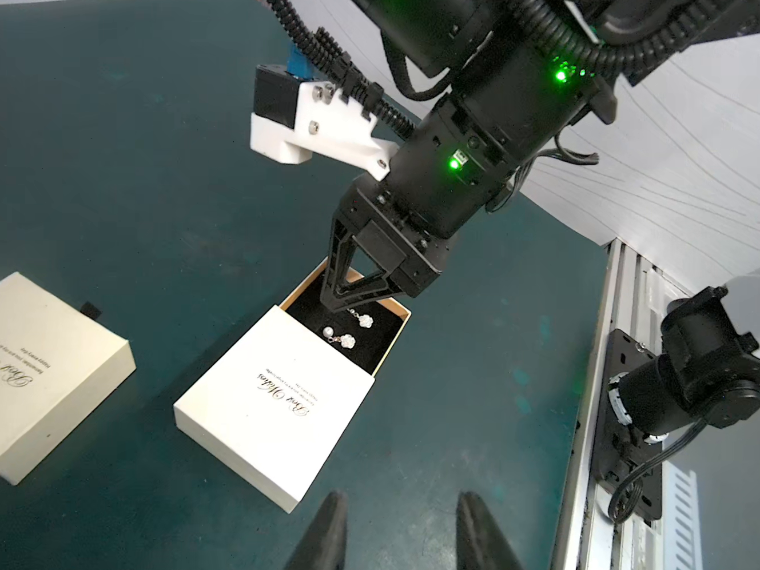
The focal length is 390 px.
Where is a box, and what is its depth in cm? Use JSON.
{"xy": [270, 407], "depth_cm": 23.9}
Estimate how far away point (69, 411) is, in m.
0.21
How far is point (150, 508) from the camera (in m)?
0.22
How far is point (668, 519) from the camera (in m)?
0.35
